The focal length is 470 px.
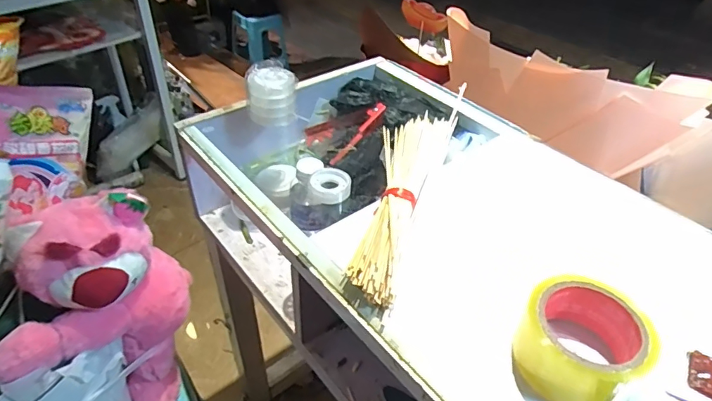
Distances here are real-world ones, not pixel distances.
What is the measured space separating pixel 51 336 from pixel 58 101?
0.252m

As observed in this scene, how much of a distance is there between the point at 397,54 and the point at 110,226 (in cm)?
117.2

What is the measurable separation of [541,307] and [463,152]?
1.053 ft

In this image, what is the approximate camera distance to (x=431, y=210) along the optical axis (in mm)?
538

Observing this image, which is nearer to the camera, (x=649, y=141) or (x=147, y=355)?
(x=147, y=355)

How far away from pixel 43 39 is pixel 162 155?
1.566 feet

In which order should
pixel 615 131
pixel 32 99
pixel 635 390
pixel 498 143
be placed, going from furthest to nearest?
1. pixel 615 131
2. pixel 498 143
3. pixel 32 99
4. pixel 635 390

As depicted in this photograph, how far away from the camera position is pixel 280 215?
1.796 feet

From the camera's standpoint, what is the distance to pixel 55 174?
523mm

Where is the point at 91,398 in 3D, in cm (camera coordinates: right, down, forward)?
(-29.3, 22.0, 52.3)

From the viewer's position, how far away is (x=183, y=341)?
4.112 ft

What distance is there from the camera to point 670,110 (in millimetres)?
842

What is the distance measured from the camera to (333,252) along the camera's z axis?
49.6cm

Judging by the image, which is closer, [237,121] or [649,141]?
[237,121]

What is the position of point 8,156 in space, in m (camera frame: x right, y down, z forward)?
(-0.341, -0.043, 0.461)

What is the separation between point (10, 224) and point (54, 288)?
0.076 meters

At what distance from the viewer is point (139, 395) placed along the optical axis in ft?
2.079

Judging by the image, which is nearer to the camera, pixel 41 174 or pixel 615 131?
pixel 41 174

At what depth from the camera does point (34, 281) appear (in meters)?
0.476

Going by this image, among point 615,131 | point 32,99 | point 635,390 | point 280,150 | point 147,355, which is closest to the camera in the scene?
point 635,390

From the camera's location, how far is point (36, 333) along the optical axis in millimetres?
474

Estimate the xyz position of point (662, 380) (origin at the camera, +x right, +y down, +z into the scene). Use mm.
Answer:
(262, 154, 402)

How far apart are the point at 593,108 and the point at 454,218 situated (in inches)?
17.64
